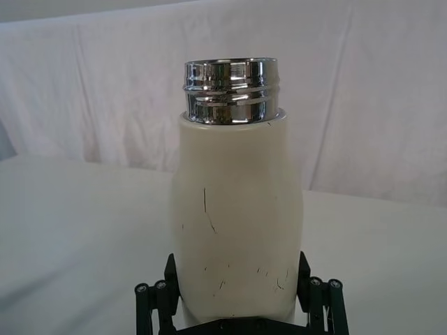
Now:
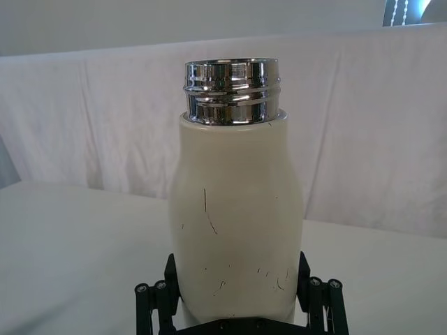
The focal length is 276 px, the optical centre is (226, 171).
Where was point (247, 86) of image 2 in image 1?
moved
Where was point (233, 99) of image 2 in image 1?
moved
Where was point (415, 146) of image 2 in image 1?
[426, 111]
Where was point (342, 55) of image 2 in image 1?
[352, 13]
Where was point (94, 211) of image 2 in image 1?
[92, 182]
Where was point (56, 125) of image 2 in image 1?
[51, 97]
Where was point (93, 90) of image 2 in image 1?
[88, 58]
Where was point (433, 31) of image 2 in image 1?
out of view
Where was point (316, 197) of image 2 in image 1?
[321, 166]
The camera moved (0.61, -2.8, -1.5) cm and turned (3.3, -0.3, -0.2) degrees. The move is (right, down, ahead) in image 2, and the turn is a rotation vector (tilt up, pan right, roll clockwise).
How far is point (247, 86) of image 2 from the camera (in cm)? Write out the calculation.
In image 1: it moved, so can't triangulate
Depth by eye: about 10.6 cm
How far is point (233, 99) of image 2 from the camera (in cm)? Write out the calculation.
In image 1: it moved, so can't triangulate
Depth by eye: about 10.6 cm
